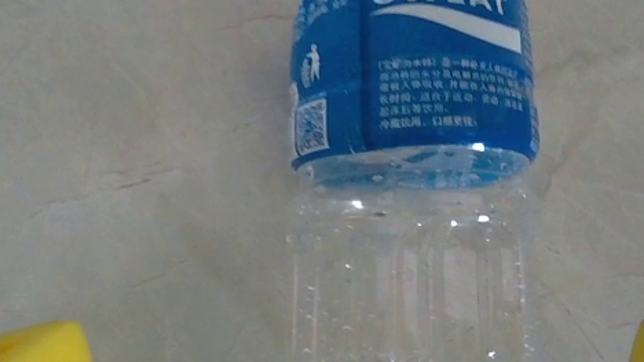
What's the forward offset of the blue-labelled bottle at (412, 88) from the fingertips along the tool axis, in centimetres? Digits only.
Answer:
4
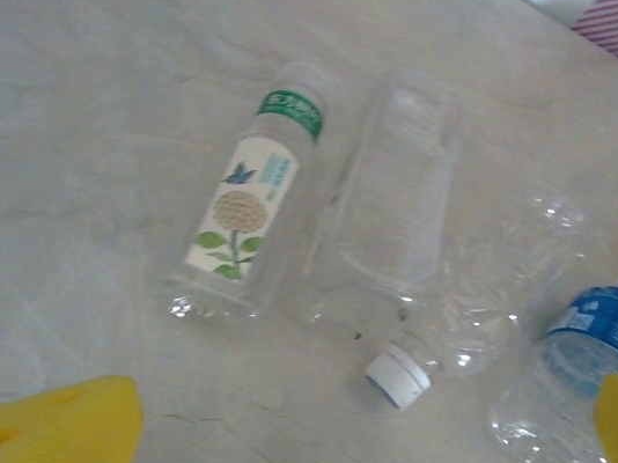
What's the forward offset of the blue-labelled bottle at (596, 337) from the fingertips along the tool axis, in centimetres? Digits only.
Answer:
14
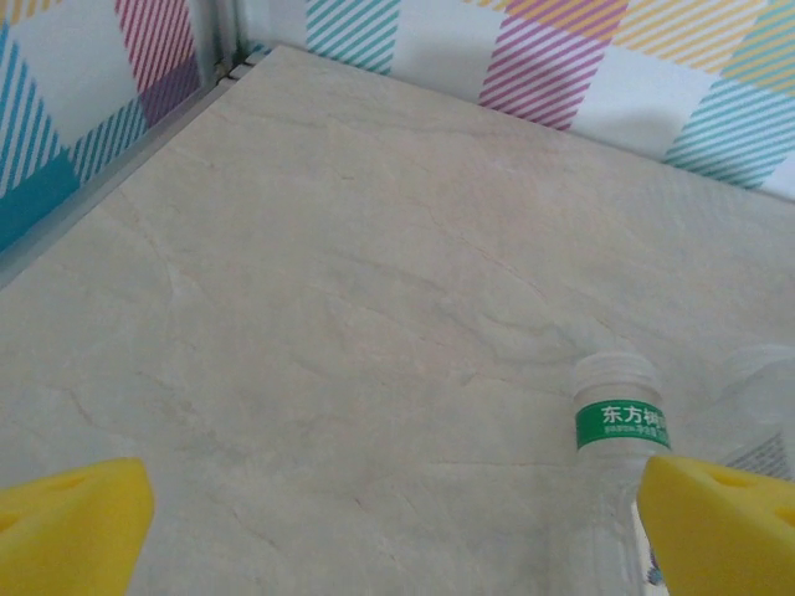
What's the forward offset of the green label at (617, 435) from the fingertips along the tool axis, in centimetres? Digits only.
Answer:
10
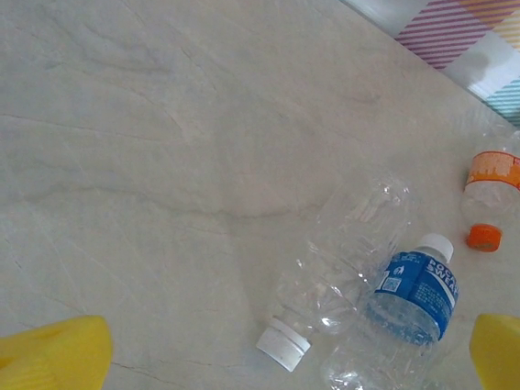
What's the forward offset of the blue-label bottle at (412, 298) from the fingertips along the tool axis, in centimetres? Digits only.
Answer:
13
